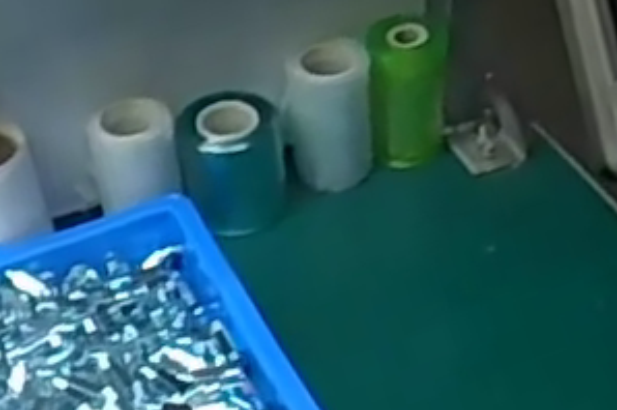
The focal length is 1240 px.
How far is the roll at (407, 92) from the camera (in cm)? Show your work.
Opposite edges: (407, 15), (407, 168)
Physical size ~ 9.3 cm
Apparent size = 168 - 15 = 153 px
Depth = focal length * physical size / apparent size = 1240 * 9.3 / 153 = 75.4 cm
